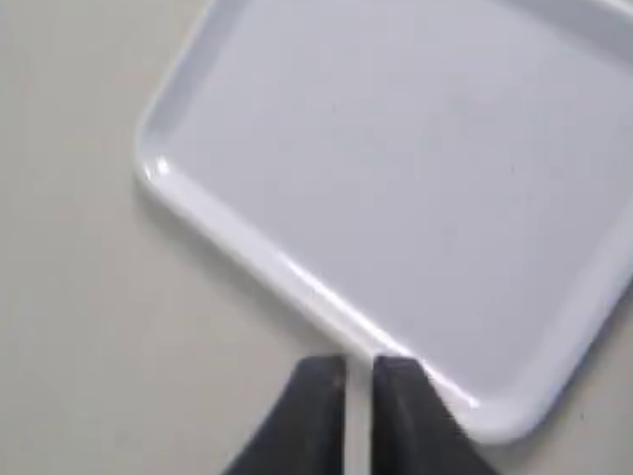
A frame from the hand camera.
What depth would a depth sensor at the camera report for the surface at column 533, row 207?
about 374 mm
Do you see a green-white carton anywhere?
no
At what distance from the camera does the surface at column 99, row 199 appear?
about 474 mm
